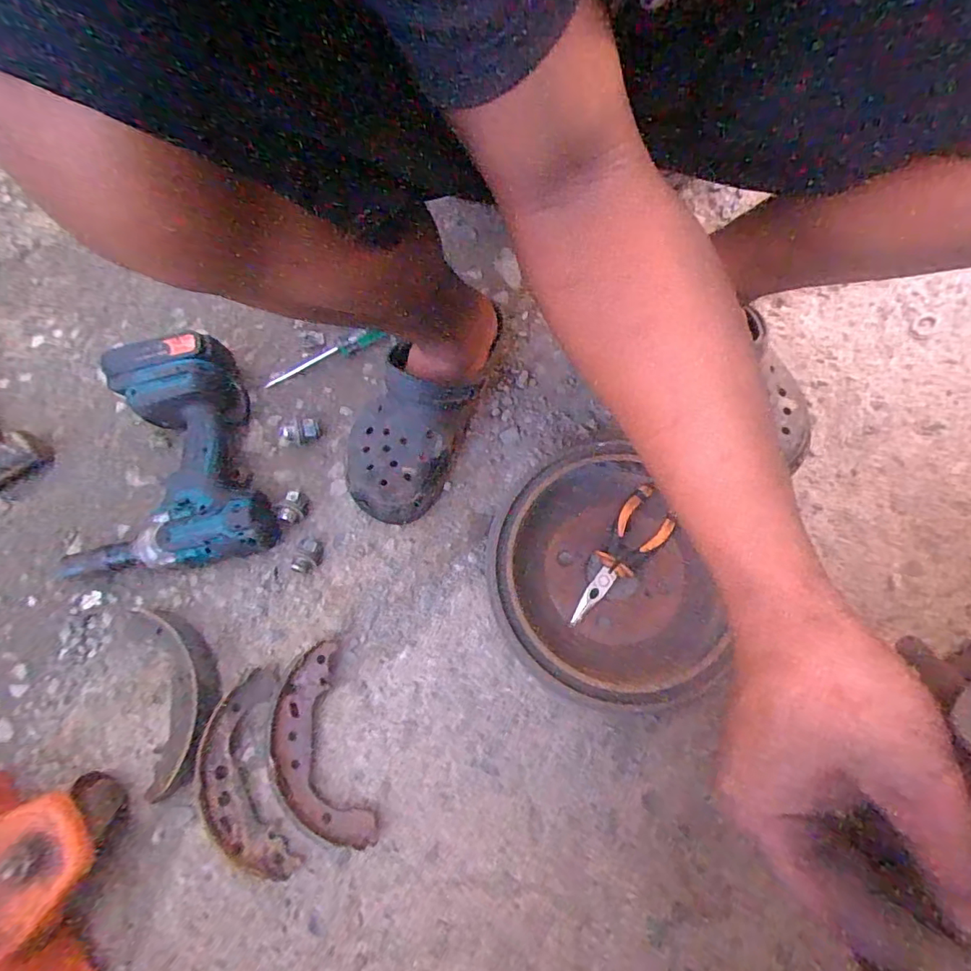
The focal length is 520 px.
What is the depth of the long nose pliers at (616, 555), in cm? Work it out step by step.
Edge pixels: (674, 516), (569, 624)
Actual span parallel to the image plane ≈ 14.4 cm
Span in pixels = √((674 − 569)² + (624 − 516)²) = 151 px
Distance from the camera = focal length × actual span ÷ span in pixels = 520 × 14.4 ÷ 151 = 49.6 cm
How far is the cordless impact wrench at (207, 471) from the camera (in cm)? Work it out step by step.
Edge pixels: (172, 335), (170, 567)
Actual span parallel to the image plane ≈ 23.2 cm
Span in pixels = √((172 − 170)² + (567 − 335)²) = 232 px
Distance from the camera = focal length × actual span ÷ span in pixels = 520 × 23.2 ÷ 232 = 52.0 cm
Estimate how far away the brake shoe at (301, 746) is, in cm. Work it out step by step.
Edge pixels: (311, 646), (357, 850)
Actual span parallel to the image plane ≈ 19.0 cm
Span in pixels = √((357 − 311)² + (850 − 646)²) = 209 px
Distance from the camera = focal length × actual span ÷ span in pixels = 520 × 19.0 ÷ 209 = 47.3 cm
